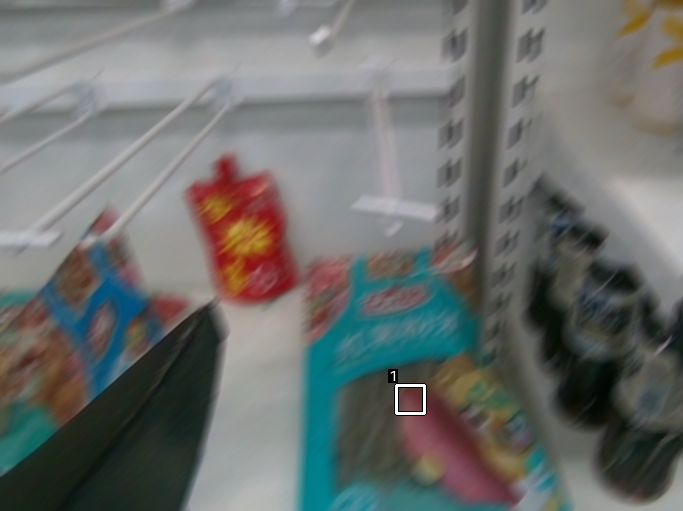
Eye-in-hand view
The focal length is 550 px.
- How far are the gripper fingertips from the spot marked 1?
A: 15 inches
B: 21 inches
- A
